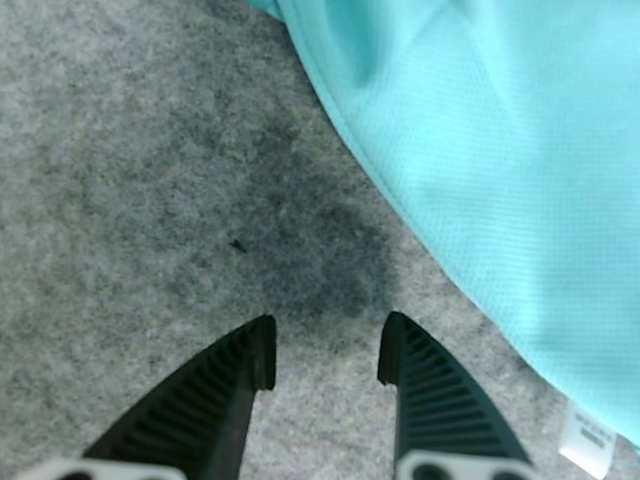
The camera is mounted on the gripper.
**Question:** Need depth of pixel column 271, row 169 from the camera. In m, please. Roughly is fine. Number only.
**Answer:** 0.13

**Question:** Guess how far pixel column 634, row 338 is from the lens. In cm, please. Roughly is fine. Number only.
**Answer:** 14

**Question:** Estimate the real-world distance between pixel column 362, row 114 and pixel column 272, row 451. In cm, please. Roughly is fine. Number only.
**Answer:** 10

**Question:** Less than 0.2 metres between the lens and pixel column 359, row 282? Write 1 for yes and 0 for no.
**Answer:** 1

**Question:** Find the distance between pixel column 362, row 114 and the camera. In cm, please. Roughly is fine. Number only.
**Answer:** 13

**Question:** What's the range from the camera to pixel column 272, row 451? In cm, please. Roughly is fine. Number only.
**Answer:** 13

